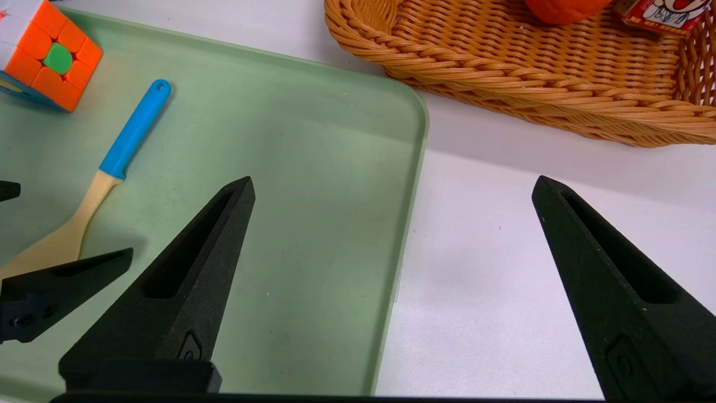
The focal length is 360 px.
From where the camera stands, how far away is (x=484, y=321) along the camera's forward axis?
0.813ft

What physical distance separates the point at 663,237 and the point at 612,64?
0.137 meters

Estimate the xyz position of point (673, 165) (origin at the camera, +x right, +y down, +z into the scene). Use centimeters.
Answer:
(24.2, -3.0, 27.8)

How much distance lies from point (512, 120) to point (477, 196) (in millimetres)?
70

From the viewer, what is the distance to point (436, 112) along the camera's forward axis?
11.13 inches

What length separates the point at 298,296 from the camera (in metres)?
0.247

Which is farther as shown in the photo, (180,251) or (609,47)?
(609,47)

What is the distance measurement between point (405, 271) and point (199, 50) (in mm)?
234

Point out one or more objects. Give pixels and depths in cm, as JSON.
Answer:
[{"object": "cube", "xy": [47, 52], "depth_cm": 24.0}]

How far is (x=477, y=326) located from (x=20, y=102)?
0.376 metres

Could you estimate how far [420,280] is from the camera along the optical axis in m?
0.253

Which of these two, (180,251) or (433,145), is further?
(433,145)

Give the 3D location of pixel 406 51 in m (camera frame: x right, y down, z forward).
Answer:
(0.025, -0.083, 0.198)

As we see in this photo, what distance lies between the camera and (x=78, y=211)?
9.82 inches

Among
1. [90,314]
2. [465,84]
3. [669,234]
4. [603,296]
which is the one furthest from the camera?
[669,234]

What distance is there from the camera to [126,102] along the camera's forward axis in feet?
0.905

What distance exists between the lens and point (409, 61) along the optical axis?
196 mm

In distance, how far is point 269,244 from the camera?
0.834 feet
